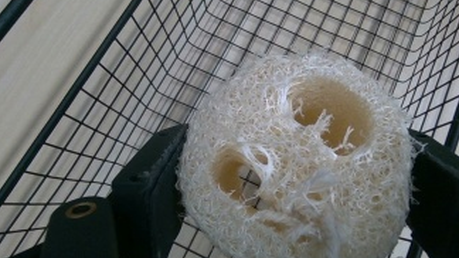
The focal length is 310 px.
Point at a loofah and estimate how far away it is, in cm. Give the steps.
Pixel: (330, 182)
Edge pixels: (190, 122), (407, 206)
Size in the image = √((407 - 190)² + (206 - 122)²) = 233 px
Actual size ≈ 5.7 cm
Distance = focal length × actual size / size in the image = 310 × 5.7 / 233 = 7.6 cm
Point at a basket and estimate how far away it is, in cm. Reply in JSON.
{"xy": [398, 13], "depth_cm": 22.6}
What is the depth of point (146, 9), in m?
0.22
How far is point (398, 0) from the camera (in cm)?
23.0
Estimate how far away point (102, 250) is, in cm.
5.3
